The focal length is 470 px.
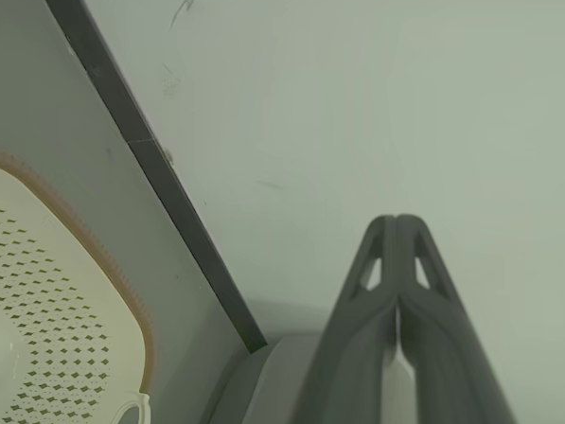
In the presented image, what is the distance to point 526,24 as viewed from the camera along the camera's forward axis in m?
0.40

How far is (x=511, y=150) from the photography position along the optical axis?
0.49 meters

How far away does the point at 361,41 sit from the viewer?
47.7 centimetres

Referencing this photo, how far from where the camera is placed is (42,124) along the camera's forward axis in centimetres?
54.5

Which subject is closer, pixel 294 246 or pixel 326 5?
pixel 326 5

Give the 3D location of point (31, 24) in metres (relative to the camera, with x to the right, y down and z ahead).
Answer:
(-0.257, -0.196, 0.529)

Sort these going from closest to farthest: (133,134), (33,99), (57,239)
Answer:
(57,239) → (33,99) → (133,134)

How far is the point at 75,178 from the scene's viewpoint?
585 mm

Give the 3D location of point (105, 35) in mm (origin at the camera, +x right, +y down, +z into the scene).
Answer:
(-203, -207, 581)

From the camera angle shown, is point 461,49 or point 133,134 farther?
point 133,134

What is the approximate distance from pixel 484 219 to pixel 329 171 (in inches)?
8.26

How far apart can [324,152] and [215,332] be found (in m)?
0.40

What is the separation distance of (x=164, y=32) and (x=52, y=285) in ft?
0.94

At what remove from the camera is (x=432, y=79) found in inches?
18.77

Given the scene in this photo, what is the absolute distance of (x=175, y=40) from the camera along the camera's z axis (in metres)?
0.56

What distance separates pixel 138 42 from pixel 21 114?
0.473 ft

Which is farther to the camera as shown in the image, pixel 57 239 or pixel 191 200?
pixel 191 200

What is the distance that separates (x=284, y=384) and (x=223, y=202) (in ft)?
0.90

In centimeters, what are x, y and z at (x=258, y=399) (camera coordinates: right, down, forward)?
(-2.9, 26.1, 70.2)

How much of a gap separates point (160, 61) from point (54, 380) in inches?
13.72

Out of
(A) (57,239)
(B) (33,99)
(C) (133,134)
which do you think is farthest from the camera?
(C) (133,134)

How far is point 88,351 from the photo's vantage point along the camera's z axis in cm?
49.8

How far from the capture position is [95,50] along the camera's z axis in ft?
1.93
